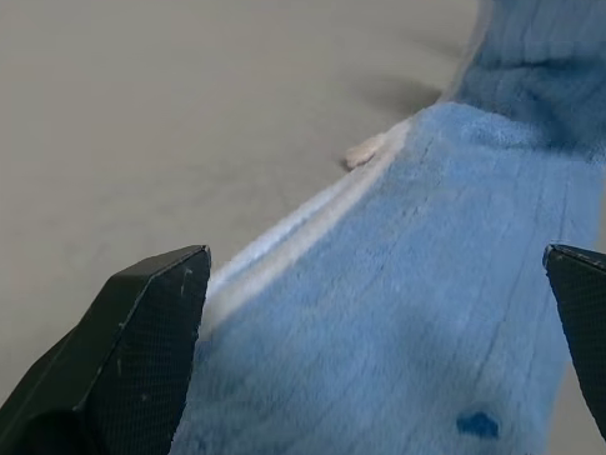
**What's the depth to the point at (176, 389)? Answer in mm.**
Looks like 84 mm.

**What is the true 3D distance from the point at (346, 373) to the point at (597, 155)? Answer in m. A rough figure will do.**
They're about 0.19 m apart.

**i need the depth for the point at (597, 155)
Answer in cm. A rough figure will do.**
I'd estimate 24 cm.

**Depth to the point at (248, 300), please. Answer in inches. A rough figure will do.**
Approximately 6 in.

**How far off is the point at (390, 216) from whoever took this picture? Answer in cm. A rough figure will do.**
It's roughly 19 cm from the lens.

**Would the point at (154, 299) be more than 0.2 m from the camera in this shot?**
no

